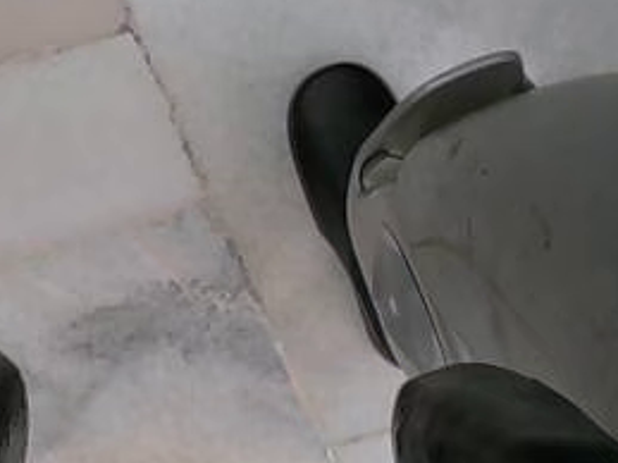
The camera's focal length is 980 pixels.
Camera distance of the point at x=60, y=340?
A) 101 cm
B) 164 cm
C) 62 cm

C)

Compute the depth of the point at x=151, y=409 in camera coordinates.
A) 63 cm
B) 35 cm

A)

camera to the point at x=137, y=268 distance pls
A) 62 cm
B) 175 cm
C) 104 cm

A)

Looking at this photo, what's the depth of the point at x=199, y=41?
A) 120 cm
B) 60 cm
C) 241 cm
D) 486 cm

B)

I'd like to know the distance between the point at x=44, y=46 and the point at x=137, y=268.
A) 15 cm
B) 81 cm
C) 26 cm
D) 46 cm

A)

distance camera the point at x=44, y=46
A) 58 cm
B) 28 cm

A)

